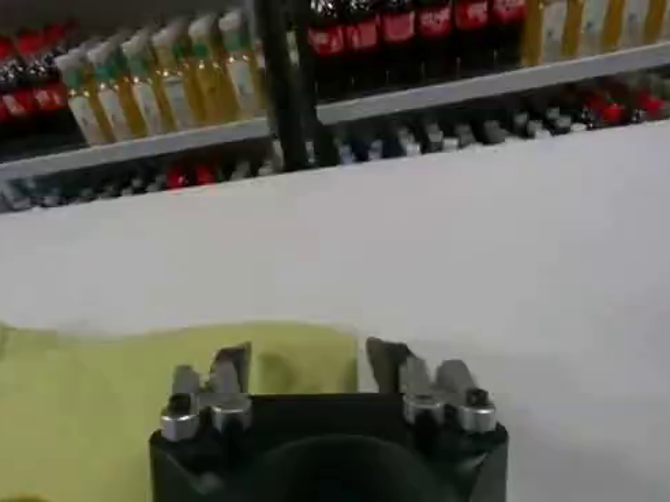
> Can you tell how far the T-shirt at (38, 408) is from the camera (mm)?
approx. 248 millimetres
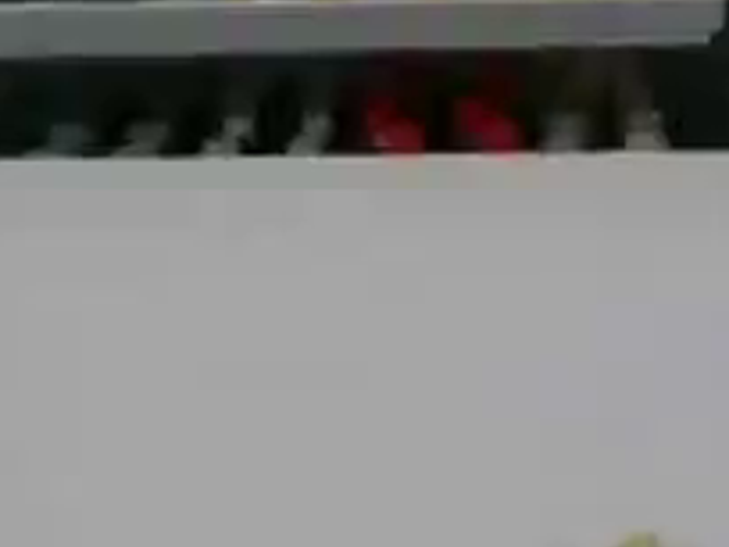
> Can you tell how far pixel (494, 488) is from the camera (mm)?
approx. 240 millimetres
